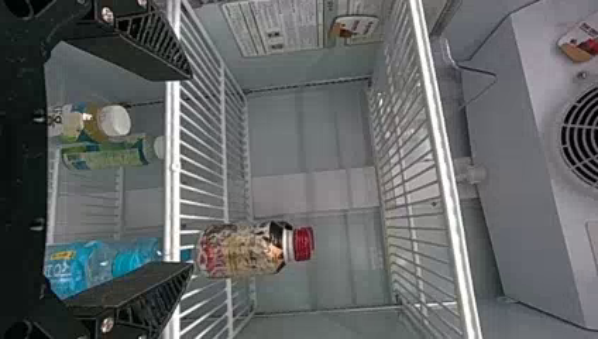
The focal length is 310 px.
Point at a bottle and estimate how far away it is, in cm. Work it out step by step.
Pixel: (243, 250)
Opposite edges: (197, 253), (313, 246)
Apparent span = √((313 − 197)² + (253 − 246)²) = 116 px
Actual span ≈ 13.4 cm
Depth = focal length × actual span ÷ apparent span = 310 × 13.4 ÷ 116 = 35.8 cm
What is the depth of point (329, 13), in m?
0.450
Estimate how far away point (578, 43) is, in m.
0.415
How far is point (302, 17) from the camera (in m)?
0.455
